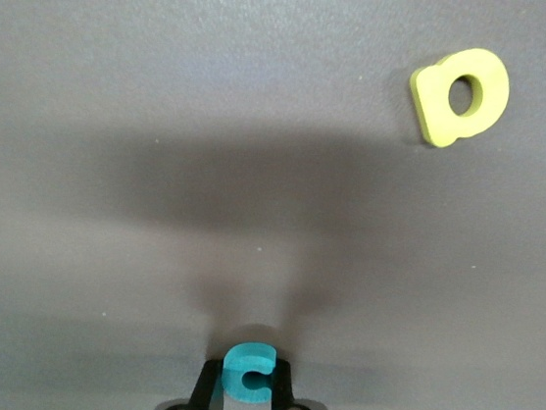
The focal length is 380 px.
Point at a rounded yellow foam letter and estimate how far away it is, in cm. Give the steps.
Position in the image: (478, 66)
Edge pixels: (447, 57), (477, 134)
Span in the image = sqrt((477 - 447)^2 + (134 - 57)^2) = 83 px
Real span ≈ 2.4 cm
Distance = focal length * real span / span in the image = 380 * 2.4 / 83 = 11.0 cm
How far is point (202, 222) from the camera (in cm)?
13.1
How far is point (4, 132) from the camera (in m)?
0.120
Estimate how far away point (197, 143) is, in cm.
12.1
